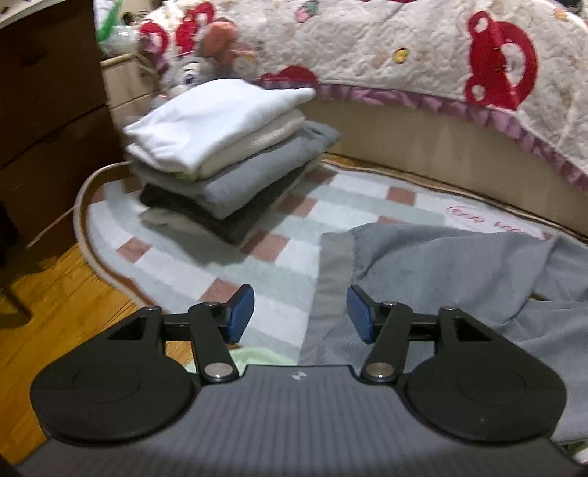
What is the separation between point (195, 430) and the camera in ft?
0.131

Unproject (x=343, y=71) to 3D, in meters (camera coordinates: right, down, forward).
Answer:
(0.114, -0.390, 0.596)

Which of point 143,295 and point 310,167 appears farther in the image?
point 310,167

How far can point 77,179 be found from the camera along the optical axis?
0.495 metres

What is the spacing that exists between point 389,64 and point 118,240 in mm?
719

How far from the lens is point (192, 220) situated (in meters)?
0.482

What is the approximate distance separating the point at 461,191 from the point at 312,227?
0.415m

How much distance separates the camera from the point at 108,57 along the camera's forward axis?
57.5cm

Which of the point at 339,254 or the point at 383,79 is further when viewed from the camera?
the point at 383,79

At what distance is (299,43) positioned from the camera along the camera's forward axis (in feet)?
1.980

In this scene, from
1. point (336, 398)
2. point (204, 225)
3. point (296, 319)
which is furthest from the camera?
point (204, 225)

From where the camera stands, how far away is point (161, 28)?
666 mm

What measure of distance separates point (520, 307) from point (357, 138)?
0.575 m

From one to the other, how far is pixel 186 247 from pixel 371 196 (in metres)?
0.406

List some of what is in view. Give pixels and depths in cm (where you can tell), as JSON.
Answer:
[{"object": "red-and-cream quilt", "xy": [404, 48], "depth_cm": 49.3}, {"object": "checked rug", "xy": [265, 220]}, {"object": "white cable", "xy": [51, 227]}, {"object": "dark wooden dresser", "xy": [48, 110]}, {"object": "grey garment", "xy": [441, 279], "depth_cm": 35.5}]

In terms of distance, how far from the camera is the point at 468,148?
56.6cm

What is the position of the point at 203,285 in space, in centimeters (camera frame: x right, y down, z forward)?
(-15.3, 9.3, 42.3)

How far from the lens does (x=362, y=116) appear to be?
26.10 inches
